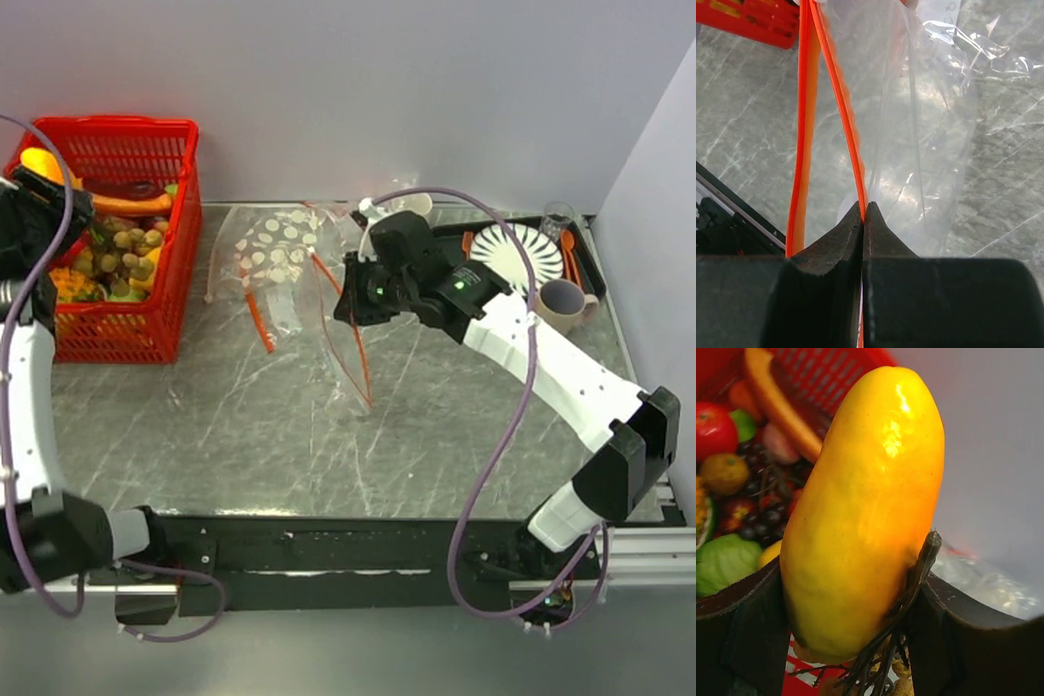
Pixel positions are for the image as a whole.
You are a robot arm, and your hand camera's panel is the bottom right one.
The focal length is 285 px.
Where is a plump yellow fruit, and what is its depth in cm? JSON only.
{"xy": [864, 500], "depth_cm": 8.9}
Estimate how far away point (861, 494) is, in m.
0.089
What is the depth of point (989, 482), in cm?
54.9
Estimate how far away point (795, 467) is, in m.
0.457
